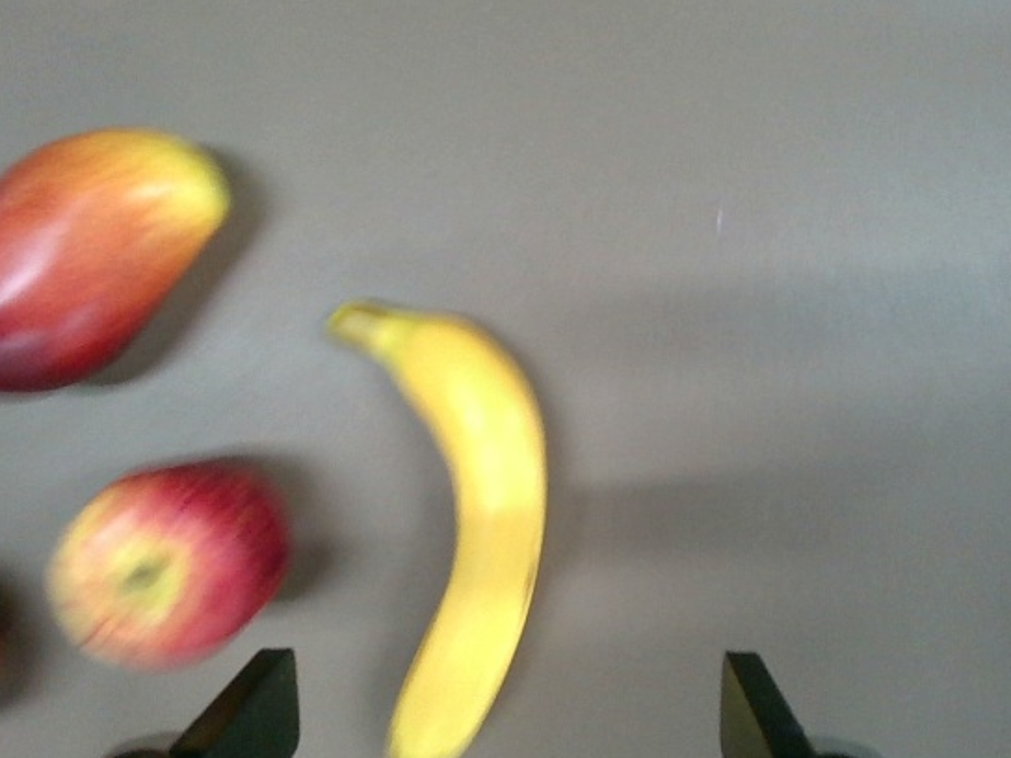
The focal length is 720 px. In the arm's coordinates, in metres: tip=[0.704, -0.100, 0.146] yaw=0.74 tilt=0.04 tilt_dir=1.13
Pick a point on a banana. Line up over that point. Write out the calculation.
Banana: pixel (478, 521)
Spot straight below the gripper: (516, 561)
Error right in the picture ≈ -0.013 m
Error up in the picture ≈ 0.016 m
Picture right, in the arm's axes = (cos(yaw), sin(yaw)) = (cos(0.74), sin(0.74)) = (0.738, 0.674)
Picture up, in the arm's axes = (-sin(yaw), cos(yaw)) = (-0.674, 0.738)
Move = error right · picture right + error up · picture up = -0.013 · (0.738, 0.674) + 0.016 · (-0.674, 0.738) = (-0.020, 0.003) m
Goal = tip + move = (0.704, -0.100) + (-0.020, 0.003) = (0.684, -0.097) m
Distance to move = √((-0.020)² + 0.003²) = 0.02022 m
Lined up to begin with (within 0.02 m)? 0.02022 ≥ 0.02, so no
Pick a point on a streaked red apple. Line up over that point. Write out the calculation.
Streaked red apple: pixel (170, 563)
Spot straight below the gripper: (516, 561)
Error right in the picture ≈ -0.114 m
Error up in the picture ≈ 0.011 m
Picture right, in the arm's axes = (cos(yaw), sin(yaw)) = (cos(0.74), sin(0.74)) = (0.738, 0.674)
Picture up, in the arm's axes = (-sin(yaw), cos(yaw)) = (-0.674, 0.738)
Move = error right · picture right + error up · picture up = -0.114 · (0.738, 0.674) + 0.011 · (-0.674, 0.738) = (-0.092, -0.069) m
Goal = tip + move = (0.704, -0.100) + (-0.092, -0.069) = (0.612, -0.169) m
Distance to move = √((-0.092)² + (-0.069)²) = 0.115 m
Lined up to begin with (within 0.02 m)? 0.115 ≥ 0.02, so no
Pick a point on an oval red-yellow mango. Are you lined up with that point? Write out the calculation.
Oval red-yellow mango: pixel (75, 251)
Spot straight below the gripper: (516, 561)
Error right in the picture ≈ -0.142 m
Error up in the picture ≈ 0.115 m
Picture right, in the arm's axes = (cos(yaw), sin(yaw)) = (cos(0.74), sin(0.74)) = (0.738, 0.674)
Picture up, in the arm's axes = (-sin(yaw), cos(yaw)) = (-0.674, 0.738)
Move = error right · picture right + error up · picture up = -0.142 · (0.738, 0.674) + 0.115 · (-0.674, 0.738) = (-0.182, -0.011) m
Goal = tip + move = (0.704, -0.100) + (-0.182, -0.011) = (0.522, -0.111) m
Distance to move = √((-0.182)² + (-0.011)²) = 0.182 m
Lined up (within 0.02 m)? 0.182 ≥ 0.02, so no
